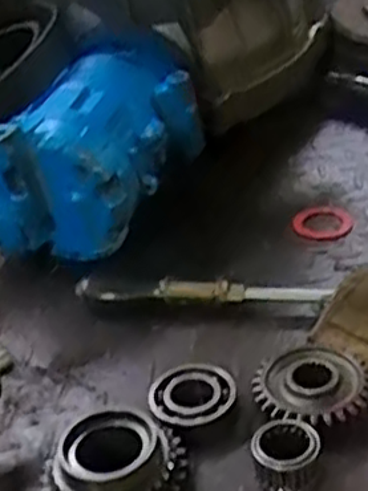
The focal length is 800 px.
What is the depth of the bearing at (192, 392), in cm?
47.2
